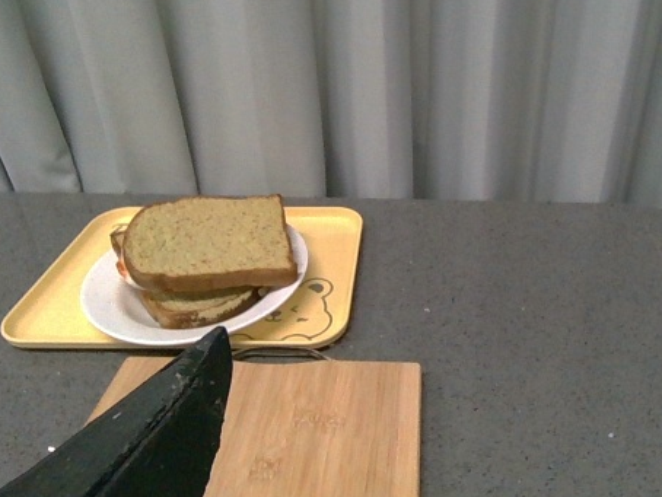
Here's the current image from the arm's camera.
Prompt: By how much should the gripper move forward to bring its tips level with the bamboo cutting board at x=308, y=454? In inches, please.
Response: 7.2 inches.

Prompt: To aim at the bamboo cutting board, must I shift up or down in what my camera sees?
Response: Down.

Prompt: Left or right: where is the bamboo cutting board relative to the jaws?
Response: Left.

